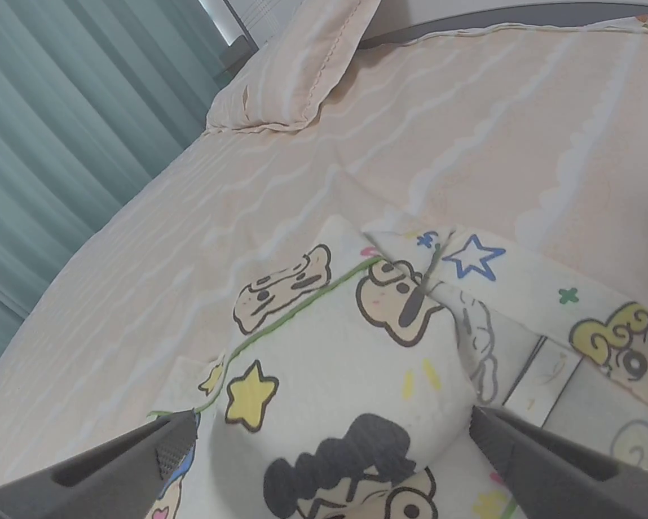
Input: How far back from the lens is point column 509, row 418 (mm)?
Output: ~67 mm
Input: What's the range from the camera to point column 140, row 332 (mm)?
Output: ~237 mm
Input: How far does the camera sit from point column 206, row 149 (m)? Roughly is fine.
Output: ~0.70 m
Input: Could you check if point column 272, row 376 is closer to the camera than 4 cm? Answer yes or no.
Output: no
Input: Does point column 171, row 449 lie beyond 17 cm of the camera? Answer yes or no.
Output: no
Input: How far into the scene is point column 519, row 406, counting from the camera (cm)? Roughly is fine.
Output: ~8 cm
